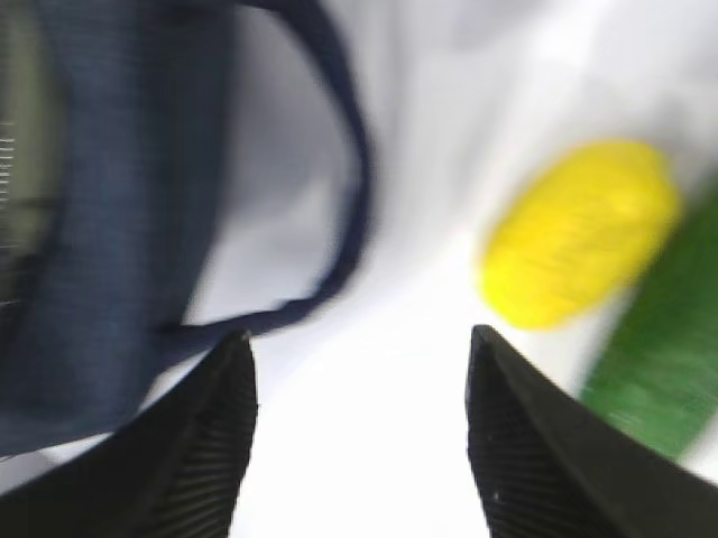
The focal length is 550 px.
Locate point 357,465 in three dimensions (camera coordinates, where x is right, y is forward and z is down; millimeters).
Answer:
(-2, 328, 129)

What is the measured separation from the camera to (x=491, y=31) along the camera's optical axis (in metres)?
0.28

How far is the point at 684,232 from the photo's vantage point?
217mm

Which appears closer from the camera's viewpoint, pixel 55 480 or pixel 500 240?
pixel 55 480

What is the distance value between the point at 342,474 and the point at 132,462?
286 millimetres

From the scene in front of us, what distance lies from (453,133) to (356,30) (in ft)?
0.35

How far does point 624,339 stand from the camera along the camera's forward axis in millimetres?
229

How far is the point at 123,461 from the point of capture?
0.239 feet

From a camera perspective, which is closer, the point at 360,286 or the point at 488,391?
the point at 488,391

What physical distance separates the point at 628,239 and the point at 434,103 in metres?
0.13

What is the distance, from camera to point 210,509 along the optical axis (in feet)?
0.30

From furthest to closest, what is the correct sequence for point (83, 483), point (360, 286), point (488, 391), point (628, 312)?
point (360, 286), point (628, 312), point (488, 391), point (83, 483)

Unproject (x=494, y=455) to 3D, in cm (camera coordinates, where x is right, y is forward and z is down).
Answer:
(2.4, 10.1, 3.8)

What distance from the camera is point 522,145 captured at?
268mm

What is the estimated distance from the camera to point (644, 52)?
0.771 feet

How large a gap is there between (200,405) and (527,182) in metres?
0.21

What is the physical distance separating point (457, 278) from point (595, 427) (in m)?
0.21

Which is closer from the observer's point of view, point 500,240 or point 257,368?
point 500,240

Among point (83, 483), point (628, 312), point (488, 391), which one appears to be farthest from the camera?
point (628, 312)

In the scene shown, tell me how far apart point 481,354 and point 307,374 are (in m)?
0.27

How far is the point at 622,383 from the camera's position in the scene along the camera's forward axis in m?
0.23

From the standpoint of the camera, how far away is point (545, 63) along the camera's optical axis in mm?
265

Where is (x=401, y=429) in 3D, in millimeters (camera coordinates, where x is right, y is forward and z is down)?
(22, 305, 100)
